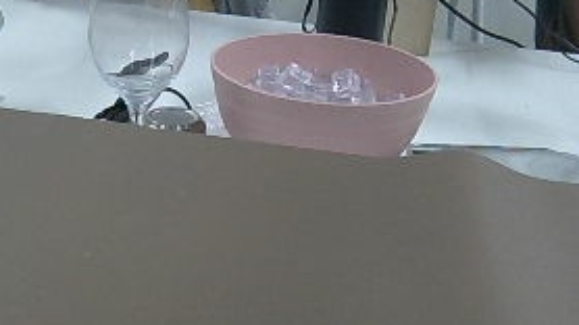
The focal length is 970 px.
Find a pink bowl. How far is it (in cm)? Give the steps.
Location: (363, 130)
Endpoints: (216, 78), (427, 105)
Size in the image = √((427 − 216)² + (105 − 78)²) = 213 px
Physical size ≈ 17.1 cm
Depth = focal length × physical size / size in the image = 970 × 17.1 / 213 = 77.9 cm
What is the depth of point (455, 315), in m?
0.47
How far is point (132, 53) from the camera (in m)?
0.71
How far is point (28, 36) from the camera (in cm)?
117.6
